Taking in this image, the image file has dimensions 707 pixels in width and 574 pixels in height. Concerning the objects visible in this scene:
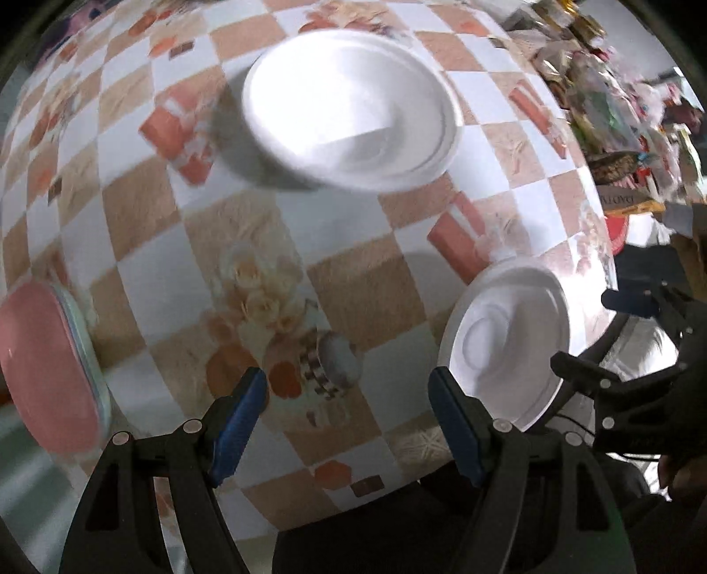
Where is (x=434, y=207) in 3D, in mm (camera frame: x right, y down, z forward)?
(61, -66, 176)

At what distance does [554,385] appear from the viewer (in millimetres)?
158

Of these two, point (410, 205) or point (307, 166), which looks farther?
point (410, 205)

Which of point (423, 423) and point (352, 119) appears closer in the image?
point (352, 119)

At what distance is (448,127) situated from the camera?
130 millimetres

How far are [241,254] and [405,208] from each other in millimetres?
110

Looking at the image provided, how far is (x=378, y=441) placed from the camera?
18.0cm

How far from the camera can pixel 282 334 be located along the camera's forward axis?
0.538 ft

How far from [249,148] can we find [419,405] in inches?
8.50

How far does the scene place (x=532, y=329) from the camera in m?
0.18

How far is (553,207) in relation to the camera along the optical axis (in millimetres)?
196

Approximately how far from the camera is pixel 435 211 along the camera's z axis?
17.6 cm

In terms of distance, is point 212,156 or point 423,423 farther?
point 423,423

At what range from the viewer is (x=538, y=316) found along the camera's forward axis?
6.80 inches

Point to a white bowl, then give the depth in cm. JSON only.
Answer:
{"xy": [349, 111], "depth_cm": 16.0}

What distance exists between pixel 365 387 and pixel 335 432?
0.04 metres

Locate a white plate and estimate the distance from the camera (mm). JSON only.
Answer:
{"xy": [509, 345], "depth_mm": 195}

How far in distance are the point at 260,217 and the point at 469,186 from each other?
15.4 cm

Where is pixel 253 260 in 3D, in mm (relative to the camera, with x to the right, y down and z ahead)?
(-57, -25, 158)
